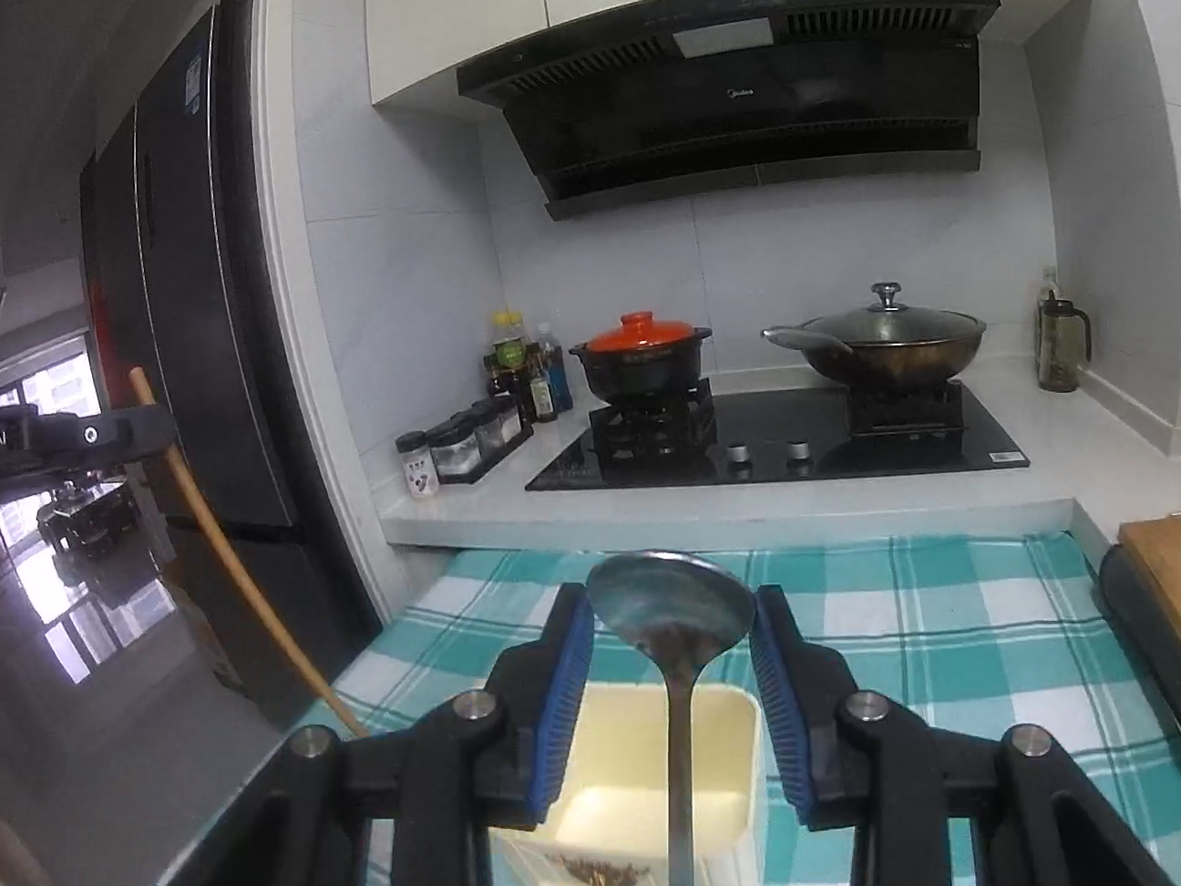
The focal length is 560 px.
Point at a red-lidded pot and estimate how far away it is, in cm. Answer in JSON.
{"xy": [640, 364], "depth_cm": 90.0}
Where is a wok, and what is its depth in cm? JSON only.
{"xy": [888, 347], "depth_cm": 72.7}
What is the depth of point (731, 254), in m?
1.121
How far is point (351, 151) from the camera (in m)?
0.762
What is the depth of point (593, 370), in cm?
94.4
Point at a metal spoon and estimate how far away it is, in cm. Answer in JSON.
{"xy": [675, 606], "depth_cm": 12.7}
